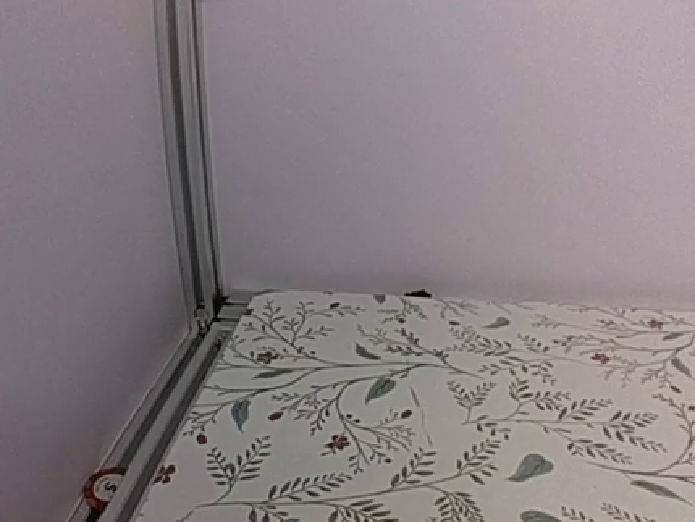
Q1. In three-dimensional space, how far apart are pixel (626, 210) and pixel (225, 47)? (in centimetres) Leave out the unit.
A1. 38.3

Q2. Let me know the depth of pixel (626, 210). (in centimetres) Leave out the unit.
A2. 45.9

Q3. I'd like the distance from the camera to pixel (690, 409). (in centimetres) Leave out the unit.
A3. 33.5

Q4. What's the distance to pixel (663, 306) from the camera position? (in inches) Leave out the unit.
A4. 18.8

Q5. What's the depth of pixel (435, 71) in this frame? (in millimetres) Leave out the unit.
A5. 435

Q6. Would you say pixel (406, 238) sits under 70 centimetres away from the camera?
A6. yes

